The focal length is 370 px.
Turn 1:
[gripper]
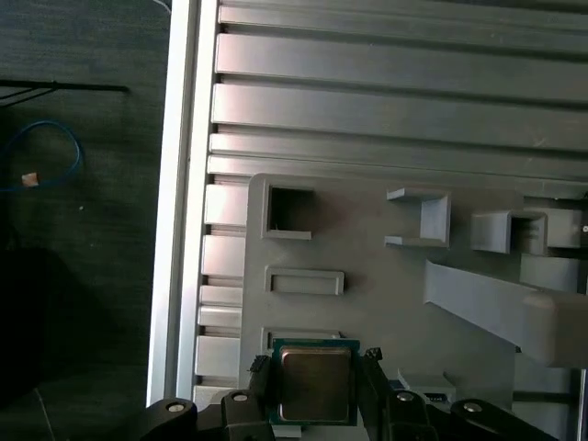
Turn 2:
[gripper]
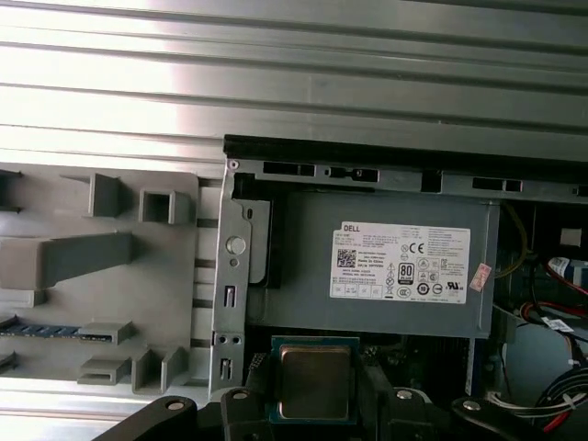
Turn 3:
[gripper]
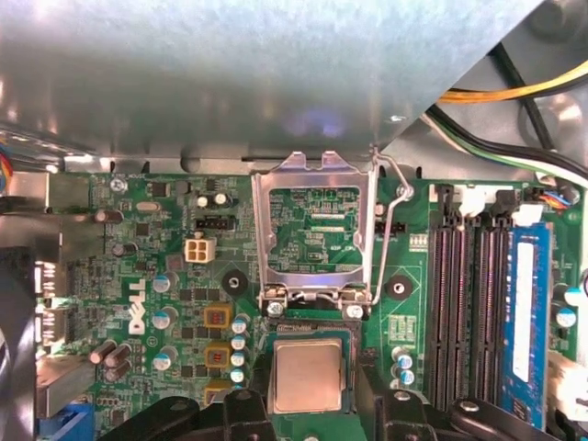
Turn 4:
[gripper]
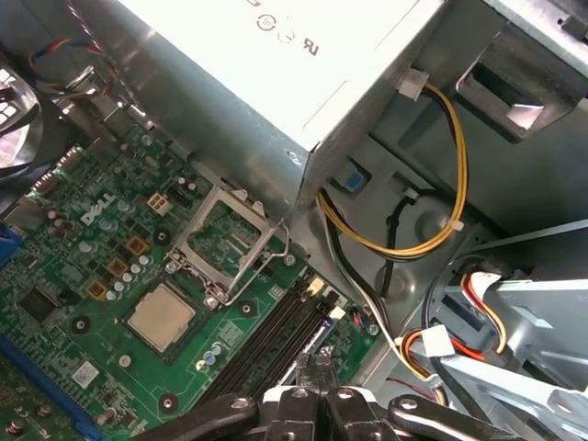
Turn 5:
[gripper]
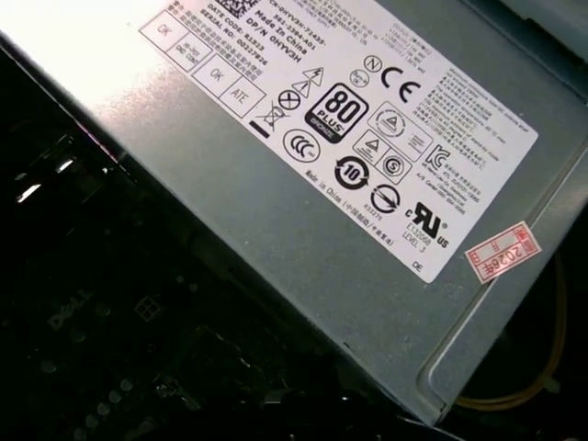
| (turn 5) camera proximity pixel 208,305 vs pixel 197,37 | Pixel 197,37. |
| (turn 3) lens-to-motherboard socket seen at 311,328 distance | 159 millimeters. |
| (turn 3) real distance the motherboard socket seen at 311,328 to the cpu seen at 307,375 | 20 millimeters. |
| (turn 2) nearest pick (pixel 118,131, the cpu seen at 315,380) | The cpu seen at 315,380. |
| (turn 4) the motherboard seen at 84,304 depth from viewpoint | 234 millimeters. |
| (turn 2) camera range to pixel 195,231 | 352 millimeters. |
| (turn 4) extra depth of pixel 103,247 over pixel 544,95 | 117 millimeters. |
